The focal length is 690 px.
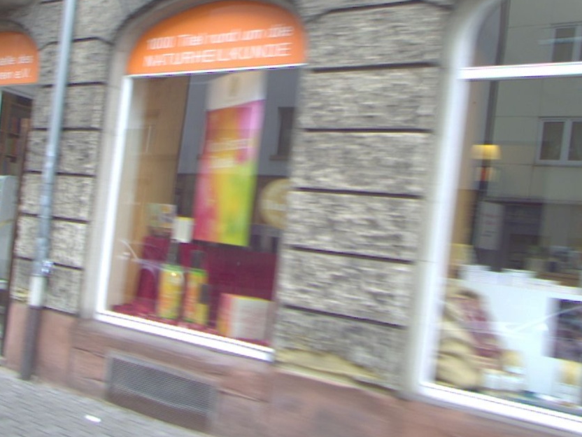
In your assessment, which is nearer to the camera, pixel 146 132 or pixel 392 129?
pixel 392 129

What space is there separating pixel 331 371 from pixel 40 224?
9.78 ft

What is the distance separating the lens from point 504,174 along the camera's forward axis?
1024cm

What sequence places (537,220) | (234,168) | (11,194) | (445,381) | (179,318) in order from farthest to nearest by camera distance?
(537,220) → (11,194) → (179,318) → (234,168) → (445,381)

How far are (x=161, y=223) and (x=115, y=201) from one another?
0.57 m

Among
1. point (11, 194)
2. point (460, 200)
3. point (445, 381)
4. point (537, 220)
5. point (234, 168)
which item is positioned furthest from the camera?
point (537, 220)

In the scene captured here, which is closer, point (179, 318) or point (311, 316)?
point (311, 316)

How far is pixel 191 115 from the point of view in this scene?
12098 mm

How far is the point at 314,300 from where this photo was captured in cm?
455

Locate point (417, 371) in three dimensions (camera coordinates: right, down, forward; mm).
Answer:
(763, 899, 4270)

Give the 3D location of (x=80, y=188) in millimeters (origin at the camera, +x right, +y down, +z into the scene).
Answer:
(-1812, -256, 5828)

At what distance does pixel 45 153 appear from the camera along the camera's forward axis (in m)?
6.13

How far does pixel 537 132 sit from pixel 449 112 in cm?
480

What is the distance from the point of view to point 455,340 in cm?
432

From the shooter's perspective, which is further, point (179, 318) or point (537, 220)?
point (537, 220)

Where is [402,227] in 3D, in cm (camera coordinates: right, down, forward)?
(67, 5, 428)

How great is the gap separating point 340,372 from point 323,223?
3.04 ft

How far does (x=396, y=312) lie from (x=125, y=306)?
9.86ft

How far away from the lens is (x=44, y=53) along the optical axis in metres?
6.26

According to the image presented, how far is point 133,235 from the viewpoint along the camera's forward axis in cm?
634

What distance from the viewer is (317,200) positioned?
181 inches

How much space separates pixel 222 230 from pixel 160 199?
1.21m

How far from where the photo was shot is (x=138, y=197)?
6.36 m
